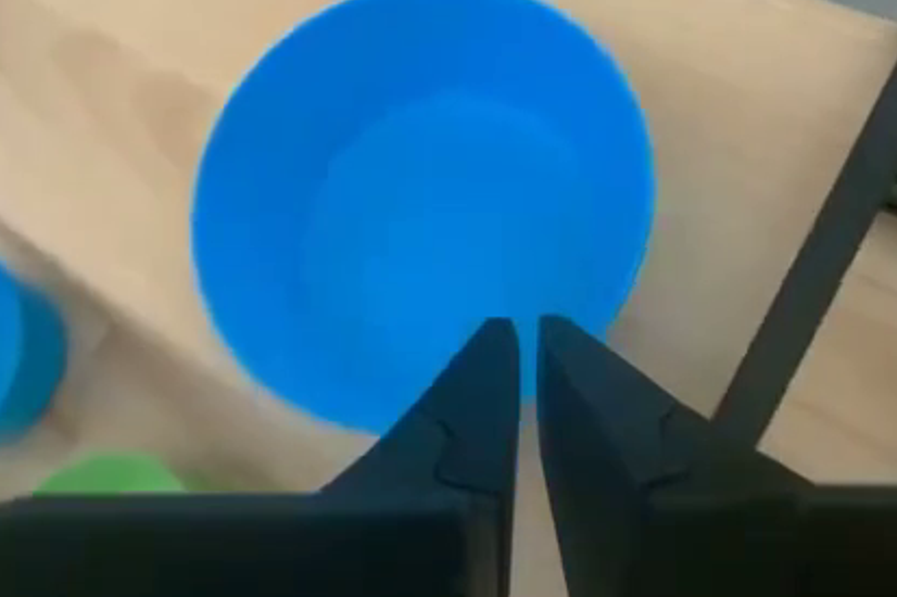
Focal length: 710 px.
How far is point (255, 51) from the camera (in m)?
0.25
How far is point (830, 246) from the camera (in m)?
0.16
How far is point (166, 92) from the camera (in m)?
0.26
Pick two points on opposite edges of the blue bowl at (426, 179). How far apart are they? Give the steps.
Real size: about 11.6 cm
Edges: (194, 254), (648, 145)
Size in the image = sqrt((648 - 194)^2 + (254 - 145)^2) = 467 px
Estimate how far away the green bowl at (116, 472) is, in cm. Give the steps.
Real size: about 6.1 cm
Edges: (53, 473), (174, 473)
Size in the image = 174 - 53 = 121 px
Distance from the camera = focal length * real size / size in the image = 710 * 6.1 / 121 = 35.8 cm
